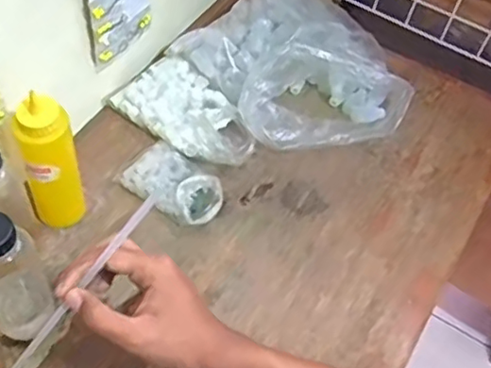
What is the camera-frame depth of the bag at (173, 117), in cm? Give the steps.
Edges: (139, 74), (240, 164)
True size parallel to the image plane ≈ 18.2 cm
Apparent size = √((240 - 139)² + (164 - 74)²) = 135 px
Focal length ≈ 610 px
Distance = focal length · true size / apparent size = 610 · 18.2 / 135 = 82.2 cm
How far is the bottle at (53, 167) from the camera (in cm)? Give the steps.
Edges: (30, 90), (69, 227)
True size parallel to the image plane ≈ 15.7 cm
Apparent size = √((69 - 30)² + (227 - 90)²) = 142 px
Distance = focal length · true size / apparent size = 610 · 15.7 / 142 = 67.4 cm
